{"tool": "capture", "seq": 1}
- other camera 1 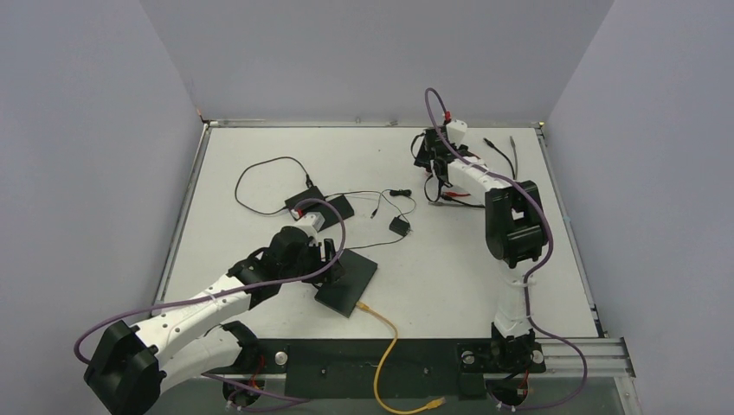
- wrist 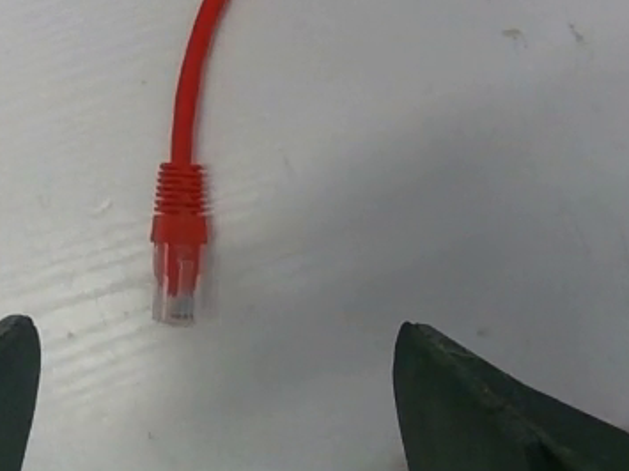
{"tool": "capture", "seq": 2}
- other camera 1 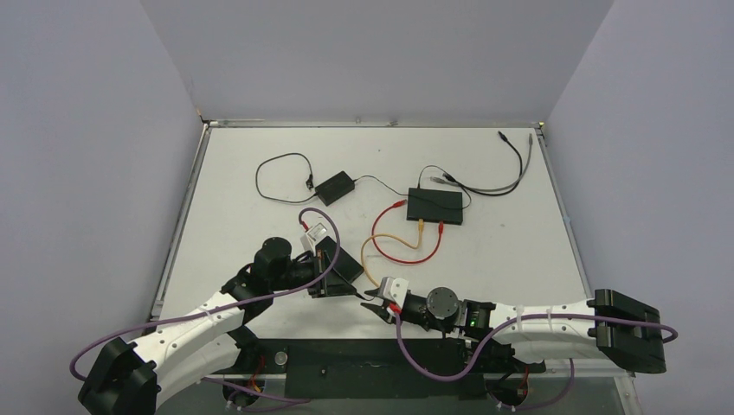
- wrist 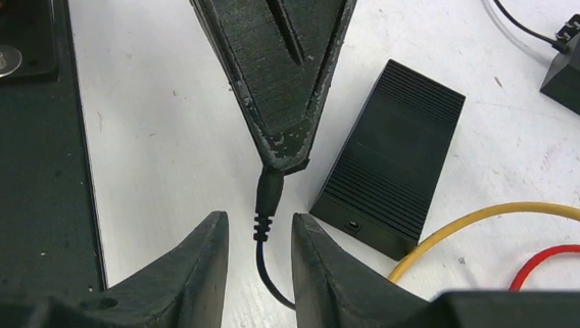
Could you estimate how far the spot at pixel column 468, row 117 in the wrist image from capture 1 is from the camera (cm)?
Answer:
21.3 centimetres
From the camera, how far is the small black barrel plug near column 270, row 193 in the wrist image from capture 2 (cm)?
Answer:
15.2 centimetres
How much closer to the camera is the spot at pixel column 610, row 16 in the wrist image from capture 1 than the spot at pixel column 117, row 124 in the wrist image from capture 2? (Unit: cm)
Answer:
8.3 centimetres
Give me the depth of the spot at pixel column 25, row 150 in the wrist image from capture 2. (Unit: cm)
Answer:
27.0 centimetres
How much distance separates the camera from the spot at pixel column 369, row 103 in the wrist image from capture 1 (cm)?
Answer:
21.3 centimetres
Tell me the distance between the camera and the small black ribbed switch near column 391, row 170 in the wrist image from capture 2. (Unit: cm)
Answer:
29.3 centimetres
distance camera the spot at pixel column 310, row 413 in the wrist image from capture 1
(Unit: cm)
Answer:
21.1 centimetres
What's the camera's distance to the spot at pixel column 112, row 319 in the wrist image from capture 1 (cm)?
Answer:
21.2 centimetres
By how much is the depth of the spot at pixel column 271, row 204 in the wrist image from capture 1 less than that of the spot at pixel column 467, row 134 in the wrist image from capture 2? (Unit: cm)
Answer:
15.0 centimetres
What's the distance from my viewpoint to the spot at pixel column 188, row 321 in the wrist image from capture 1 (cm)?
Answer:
20.9 centimetres
